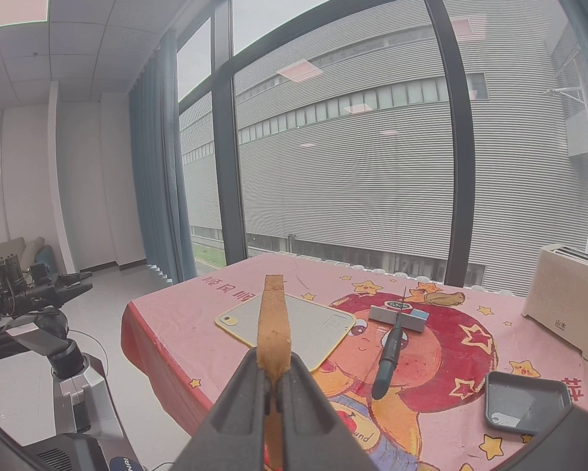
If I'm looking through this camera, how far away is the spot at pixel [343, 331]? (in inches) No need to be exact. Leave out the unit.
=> 16
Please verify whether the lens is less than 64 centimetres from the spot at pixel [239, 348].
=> yes
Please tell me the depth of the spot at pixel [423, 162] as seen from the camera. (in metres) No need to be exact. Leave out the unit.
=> 0.89
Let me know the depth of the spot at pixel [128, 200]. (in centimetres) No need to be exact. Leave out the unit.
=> 286
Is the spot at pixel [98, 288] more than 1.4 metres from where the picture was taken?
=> yes
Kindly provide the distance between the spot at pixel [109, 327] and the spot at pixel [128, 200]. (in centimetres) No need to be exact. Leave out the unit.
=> 217
